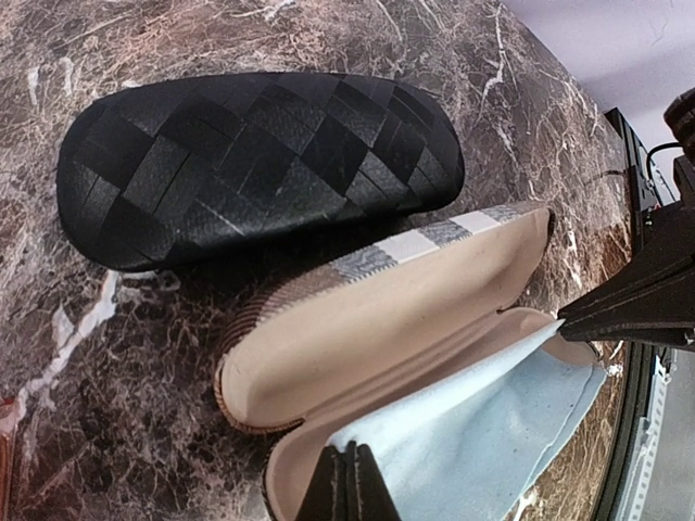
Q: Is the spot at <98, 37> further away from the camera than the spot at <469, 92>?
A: Nope
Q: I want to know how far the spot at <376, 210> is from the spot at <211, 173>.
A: Approx. 5.8 cm
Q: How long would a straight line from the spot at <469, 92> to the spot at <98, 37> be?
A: Approx. 22.5 cm
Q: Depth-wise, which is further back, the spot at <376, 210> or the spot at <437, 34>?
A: The spot at <437, 34>
